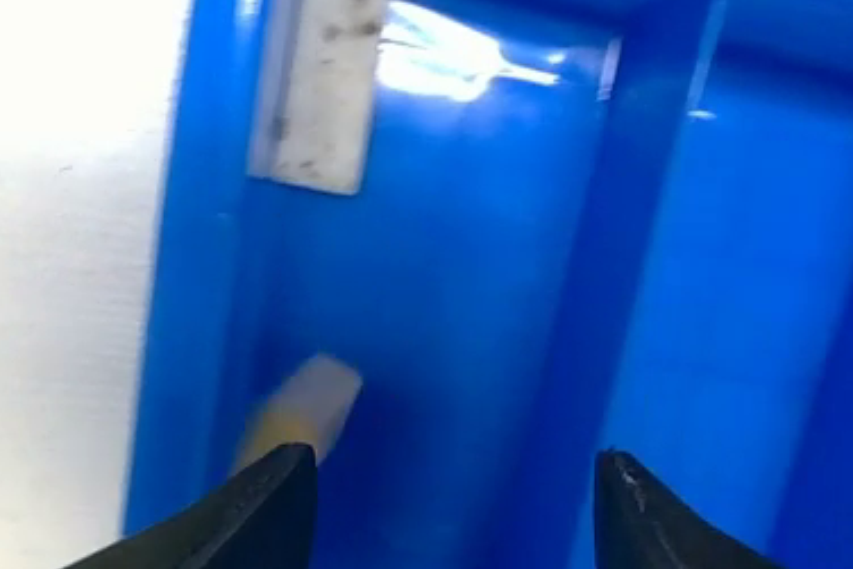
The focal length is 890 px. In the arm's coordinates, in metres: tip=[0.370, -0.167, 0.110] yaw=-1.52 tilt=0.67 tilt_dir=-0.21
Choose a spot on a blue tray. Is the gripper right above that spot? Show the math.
Blue tray: at (833, 211)
Going straight down, the gripper lands at: (394, 349)
Gap right in the image ≈ 0.122 m
Gap up in the image ≈ 0.035 m
Image right, in the arm's axes = (cos(yaw), sin(yaw)) = (cos(-1.52), sin(-1.52)) = (0.051, -0.999)
Image up, in the arm's axes = (-sin(yaw), cos(yaw)) = (0.999, 0.051)
Move = gap right * image right + gap up * image up = 0.122 * (0.051, -0.999) + 0.035 * (0.999, 0.051) = (0.041, -0.120) m
Goal = tip + move = (0.370, -0.167) + (0.041, -0.120) = (0.411, -0.287) m
Distance to move = sqrt(0.041^2 + (-0.120)^2) = 0.127 m
Lined up (within 0.02 m)? 0.127 >= 0.02, so no
